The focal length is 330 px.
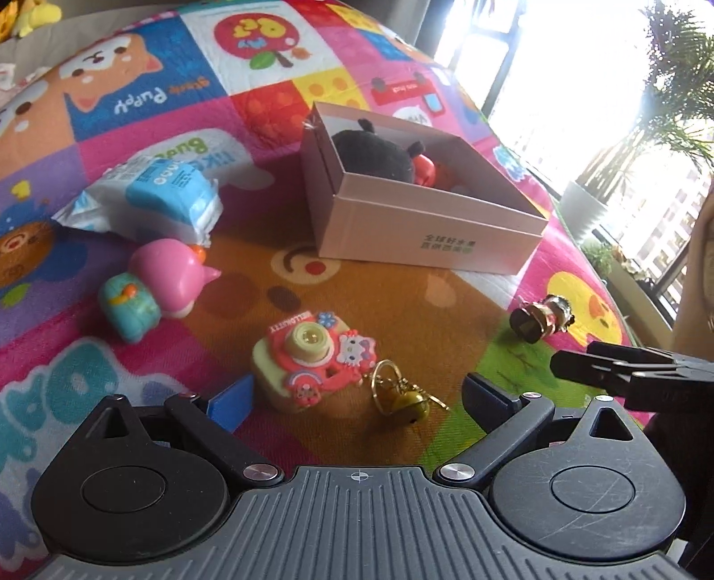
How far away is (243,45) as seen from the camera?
0.356 m

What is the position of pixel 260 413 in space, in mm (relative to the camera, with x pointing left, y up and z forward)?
(47, -57, 149)

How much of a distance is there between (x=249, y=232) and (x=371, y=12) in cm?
75.8

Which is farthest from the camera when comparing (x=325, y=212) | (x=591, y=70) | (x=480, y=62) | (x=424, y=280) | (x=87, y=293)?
(x=480, y=62)

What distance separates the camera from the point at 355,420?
0.532ft

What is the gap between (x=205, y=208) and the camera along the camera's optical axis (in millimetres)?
201

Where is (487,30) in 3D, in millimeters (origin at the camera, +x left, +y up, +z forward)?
(-1178, 2392, 2129)

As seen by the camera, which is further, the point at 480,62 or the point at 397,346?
the point at 480,62

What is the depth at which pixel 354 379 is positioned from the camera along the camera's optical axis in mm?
158

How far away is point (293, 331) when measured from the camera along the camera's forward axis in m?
0.154

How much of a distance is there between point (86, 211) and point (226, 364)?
151 millimetres

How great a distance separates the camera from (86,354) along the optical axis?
136 millimetres

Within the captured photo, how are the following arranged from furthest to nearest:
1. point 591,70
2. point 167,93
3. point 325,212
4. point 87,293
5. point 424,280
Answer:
point 591,70
point 167,93
point 424,280
point 325,212
point 87,293

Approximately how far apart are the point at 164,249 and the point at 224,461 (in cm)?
13.5

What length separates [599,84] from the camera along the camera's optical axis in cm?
156.2

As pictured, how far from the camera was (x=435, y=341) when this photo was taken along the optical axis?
218 mm

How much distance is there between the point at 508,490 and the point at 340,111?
38.2 centimetres

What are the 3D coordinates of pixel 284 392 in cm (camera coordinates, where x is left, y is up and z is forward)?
(3.3, -4.3, 14.3)

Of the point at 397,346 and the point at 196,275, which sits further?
the point at 397,346

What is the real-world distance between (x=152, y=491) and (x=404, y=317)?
7.58 inches

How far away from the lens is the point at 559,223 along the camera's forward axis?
52.0 centimetres

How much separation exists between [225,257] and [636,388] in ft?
0.896

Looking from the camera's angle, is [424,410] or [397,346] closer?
[424,410]
